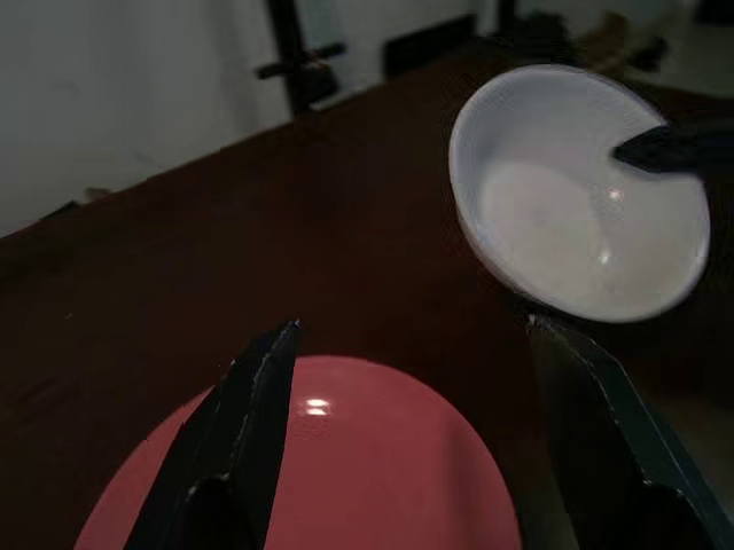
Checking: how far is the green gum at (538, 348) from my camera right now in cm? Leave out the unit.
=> not in the image
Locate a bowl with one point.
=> (579, 224)
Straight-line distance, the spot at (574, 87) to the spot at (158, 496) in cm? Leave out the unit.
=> 30.5
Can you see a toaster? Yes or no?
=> no
